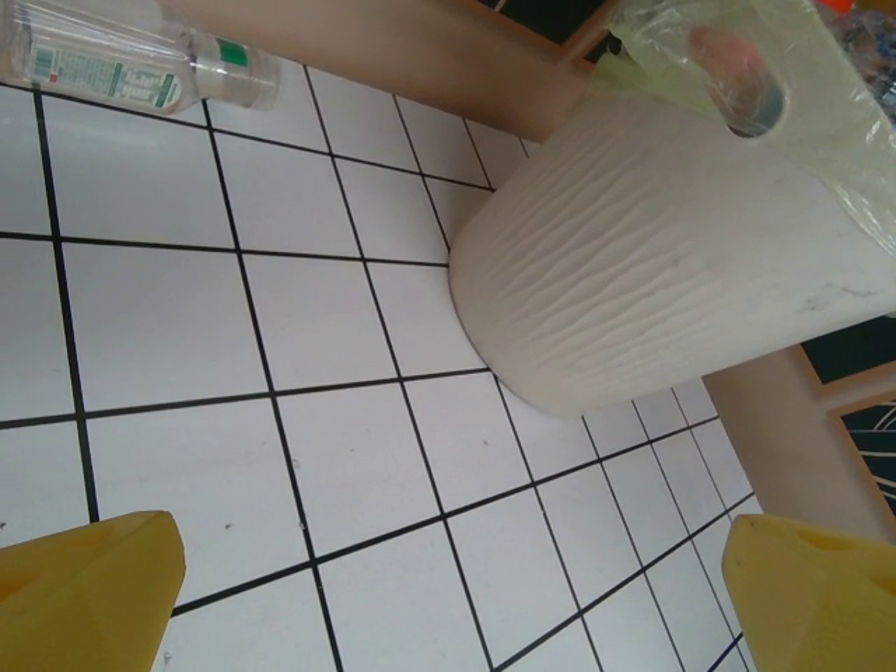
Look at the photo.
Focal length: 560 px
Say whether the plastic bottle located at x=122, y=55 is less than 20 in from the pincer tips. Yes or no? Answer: Yes
